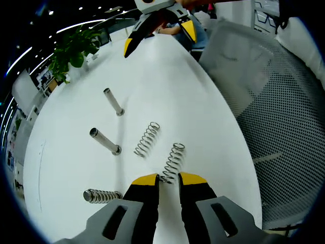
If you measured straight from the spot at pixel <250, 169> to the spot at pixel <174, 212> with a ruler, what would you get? approx 11.6cm
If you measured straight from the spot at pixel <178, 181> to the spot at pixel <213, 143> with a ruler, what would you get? approx 7.1cm
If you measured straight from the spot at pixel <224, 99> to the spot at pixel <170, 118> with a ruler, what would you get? approx 11.1cm
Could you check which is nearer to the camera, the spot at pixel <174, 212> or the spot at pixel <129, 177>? Looks like the spot at pixel <174, 212>.
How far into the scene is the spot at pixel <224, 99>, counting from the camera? I'd say 18.1cm.
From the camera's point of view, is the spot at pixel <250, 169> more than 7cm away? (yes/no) yes
